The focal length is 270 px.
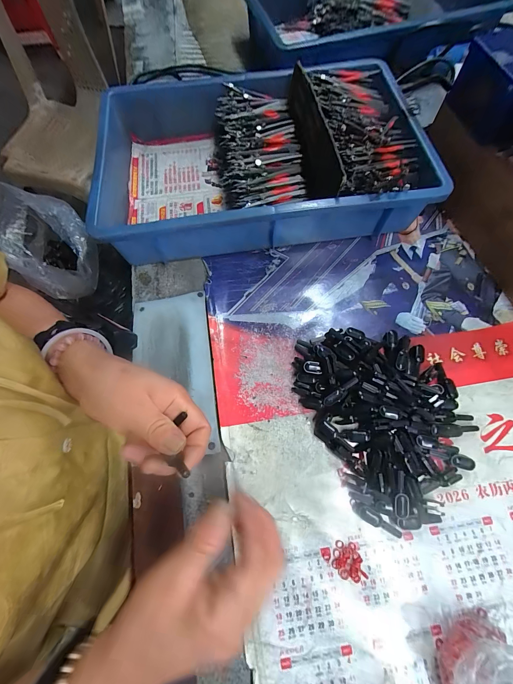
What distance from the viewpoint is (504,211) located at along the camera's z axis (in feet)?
1.13

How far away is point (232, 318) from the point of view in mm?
356

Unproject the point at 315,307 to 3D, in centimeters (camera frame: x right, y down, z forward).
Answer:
(7.8, -4.5, 35.8)

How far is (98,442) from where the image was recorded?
27.5 centimetres

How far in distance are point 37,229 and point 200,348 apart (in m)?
0.43

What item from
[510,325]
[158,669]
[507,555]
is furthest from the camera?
[510,325]

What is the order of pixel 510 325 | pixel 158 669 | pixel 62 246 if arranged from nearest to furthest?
pixel 158 669, pixel 510 325, pixel 62 246

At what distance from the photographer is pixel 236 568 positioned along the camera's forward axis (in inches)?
6.66

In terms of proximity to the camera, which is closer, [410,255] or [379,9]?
[410,255]

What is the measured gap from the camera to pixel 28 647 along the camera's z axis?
24.4 centimetres

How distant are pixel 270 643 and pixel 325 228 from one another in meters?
0.44

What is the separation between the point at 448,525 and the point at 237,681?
23.4 centimetres

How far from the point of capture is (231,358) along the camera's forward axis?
0.34 meters

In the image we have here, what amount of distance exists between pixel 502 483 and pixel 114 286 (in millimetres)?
605

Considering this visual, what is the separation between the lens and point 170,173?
458mm

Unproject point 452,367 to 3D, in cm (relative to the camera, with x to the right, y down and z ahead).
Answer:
(23.2, 3.0, 32.5)

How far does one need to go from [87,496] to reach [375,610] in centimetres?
28.2

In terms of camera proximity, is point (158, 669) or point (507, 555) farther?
point (507, 555)

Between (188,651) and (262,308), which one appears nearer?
(188,651)

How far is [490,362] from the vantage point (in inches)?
12.90

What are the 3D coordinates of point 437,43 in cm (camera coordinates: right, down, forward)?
(31.9, -52.6, 48.3)

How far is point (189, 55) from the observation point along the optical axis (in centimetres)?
59.8

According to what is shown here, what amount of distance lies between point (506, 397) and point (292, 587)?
30.5 centimetres
